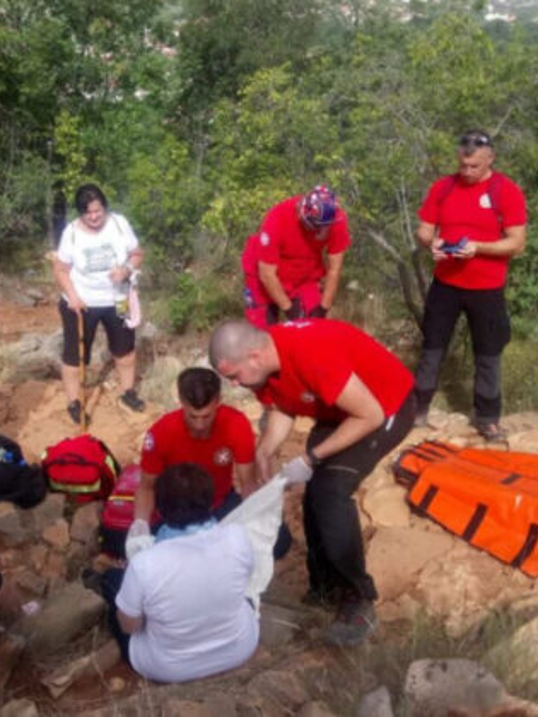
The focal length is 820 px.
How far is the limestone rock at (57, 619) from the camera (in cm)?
321.1
